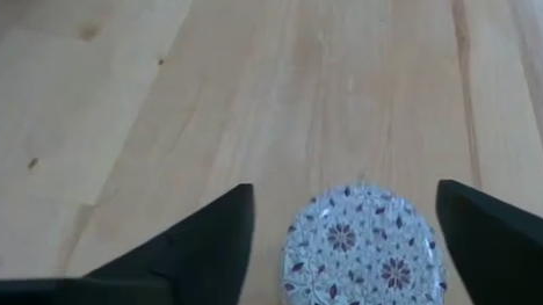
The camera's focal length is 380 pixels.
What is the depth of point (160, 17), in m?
0.24
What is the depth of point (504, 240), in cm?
7.5
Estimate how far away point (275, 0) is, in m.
0.27
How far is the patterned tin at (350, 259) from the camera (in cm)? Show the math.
True size ≈ 6.0 cm
Opposite edges: (283, 259), (441, 259)
Size in the image = 441 - 283 = 158 px
Distance from the camera = focal length * true size / size in the image = 380 * 6.0 / 158 = 14.4 cm
